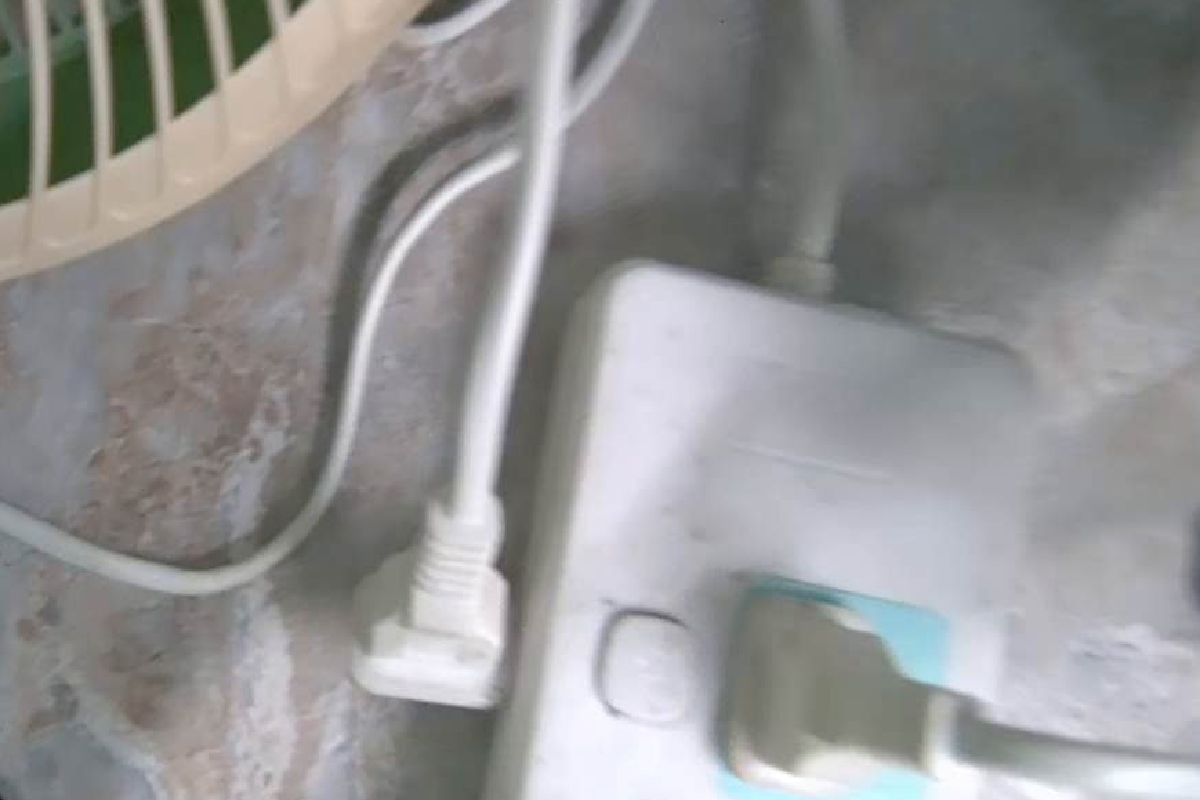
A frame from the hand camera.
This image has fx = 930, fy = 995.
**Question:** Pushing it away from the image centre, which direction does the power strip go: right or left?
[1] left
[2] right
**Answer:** [2] right

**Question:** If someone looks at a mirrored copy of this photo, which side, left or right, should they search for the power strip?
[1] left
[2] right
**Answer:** [1] left

